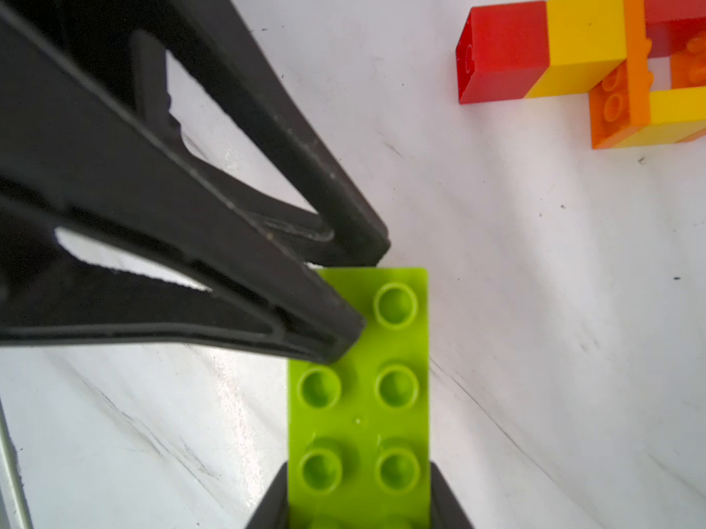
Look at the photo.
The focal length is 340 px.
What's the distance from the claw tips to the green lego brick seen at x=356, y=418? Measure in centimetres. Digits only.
3.2
